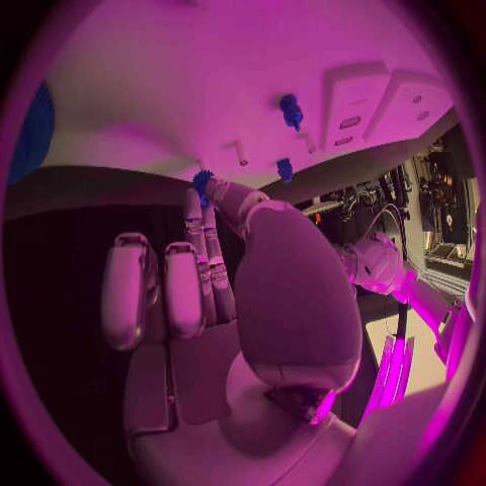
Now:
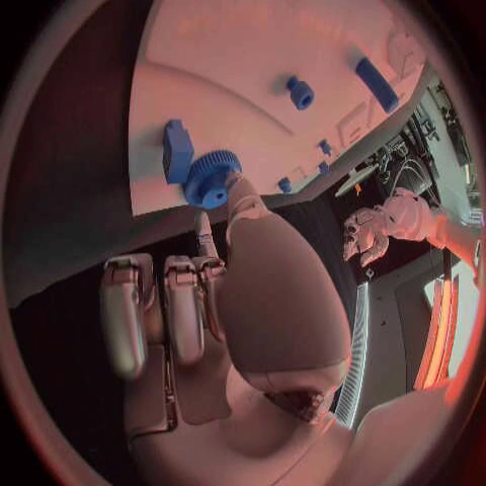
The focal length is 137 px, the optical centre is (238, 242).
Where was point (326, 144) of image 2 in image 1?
[295, 105]
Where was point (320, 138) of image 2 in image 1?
[283, 79]
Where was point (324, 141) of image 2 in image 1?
[292, 98]
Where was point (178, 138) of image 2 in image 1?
moved
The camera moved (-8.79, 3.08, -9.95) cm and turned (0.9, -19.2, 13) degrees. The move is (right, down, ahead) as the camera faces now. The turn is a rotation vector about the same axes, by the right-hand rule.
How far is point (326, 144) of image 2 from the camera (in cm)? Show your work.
In image 1: (295, 105)
Lens distortion: too large to triangulate
Depth ~ 16.1 cm
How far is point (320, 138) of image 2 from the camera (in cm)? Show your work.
In image 1: (283, 79)
Lens distortion: too large to triangulate
Depth ~ 15.1 cm
